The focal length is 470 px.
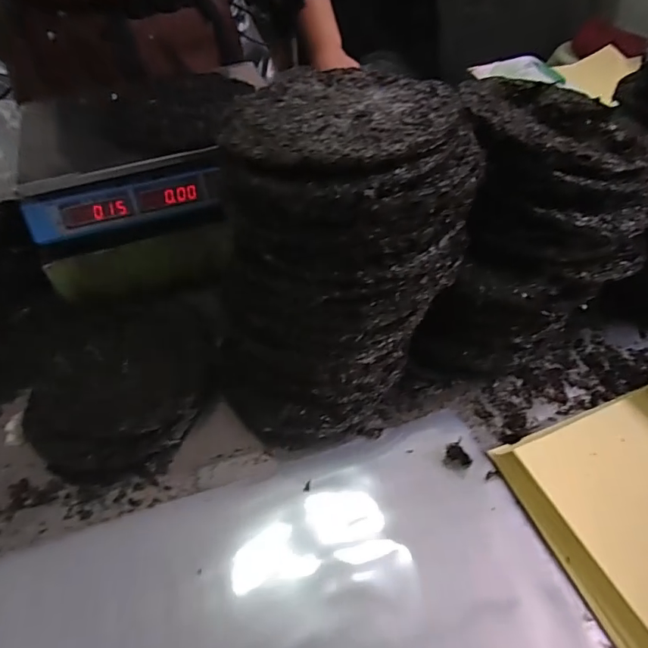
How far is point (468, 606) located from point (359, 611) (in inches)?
3.77

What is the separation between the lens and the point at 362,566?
425 millimetres

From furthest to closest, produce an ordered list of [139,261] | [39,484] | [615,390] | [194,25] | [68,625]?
[194,25] > [139,261] > [615,390] > [39,484] > [68,625]

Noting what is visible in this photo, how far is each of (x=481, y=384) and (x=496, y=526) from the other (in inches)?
6.64

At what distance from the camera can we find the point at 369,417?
533 millimetres

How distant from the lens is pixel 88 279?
0.635 m

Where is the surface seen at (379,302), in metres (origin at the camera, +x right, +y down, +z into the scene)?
(0.047, -0.018, 0.400)

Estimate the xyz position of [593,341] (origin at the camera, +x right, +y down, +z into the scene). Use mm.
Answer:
(347, 23, 610)

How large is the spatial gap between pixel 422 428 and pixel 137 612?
32.7cm

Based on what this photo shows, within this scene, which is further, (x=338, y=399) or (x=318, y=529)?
(x=338, y=399)

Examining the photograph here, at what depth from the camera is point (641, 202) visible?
46.0 cm

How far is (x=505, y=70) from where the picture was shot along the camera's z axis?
3.574ft

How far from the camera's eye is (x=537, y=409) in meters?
0.549

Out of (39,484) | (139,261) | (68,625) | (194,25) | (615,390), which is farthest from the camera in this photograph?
(194,25)

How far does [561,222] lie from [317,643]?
1.415 feet

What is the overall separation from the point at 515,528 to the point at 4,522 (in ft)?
1.654

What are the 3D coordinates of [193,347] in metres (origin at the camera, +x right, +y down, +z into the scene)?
(-0.156, 0.028, 0.563)

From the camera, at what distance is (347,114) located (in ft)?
1.280

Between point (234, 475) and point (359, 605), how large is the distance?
173 mm

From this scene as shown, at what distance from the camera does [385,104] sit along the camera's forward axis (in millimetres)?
399

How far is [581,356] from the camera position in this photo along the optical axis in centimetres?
59.5

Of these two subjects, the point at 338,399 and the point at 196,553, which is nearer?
the point at 196,553

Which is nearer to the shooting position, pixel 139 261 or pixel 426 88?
pixel 426 88
